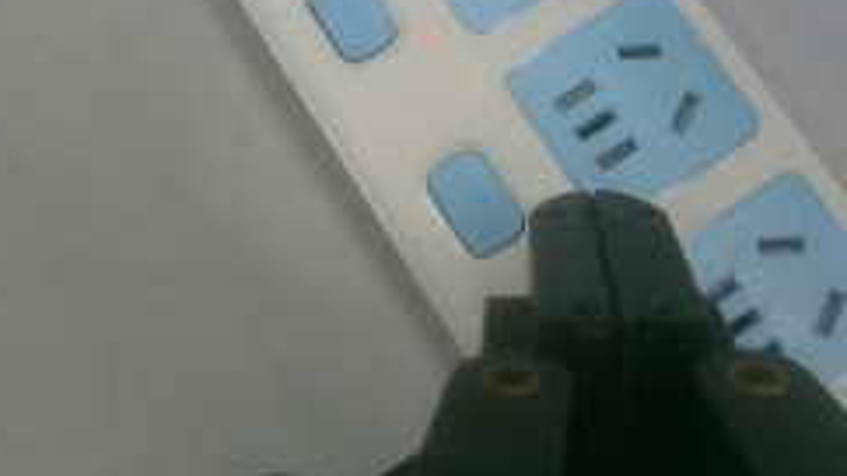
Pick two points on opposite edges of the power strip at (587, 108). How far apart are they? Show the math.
Actual size ≈ 6.9 cm
Endpoints: (401, 247), (711, 18)
Size in the image = √((711 − 401)² + (247 − 18)²) = 385 px
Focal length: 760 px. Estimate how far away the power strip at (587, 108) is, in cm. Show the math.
Distance from the camera = focal length × actual size / size in the image = 760 × 6.9 / 385 = 13.6 cm
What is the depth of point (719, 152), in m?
0.134
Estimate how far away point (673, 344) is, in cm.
7.8
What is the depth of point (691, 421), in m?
0.074
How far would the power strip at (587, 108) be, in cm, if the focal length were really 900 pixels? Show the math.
Distance from the camera = focal length × actual size / size in the image = 900 × 6.9 / 385 = 16.1 cm
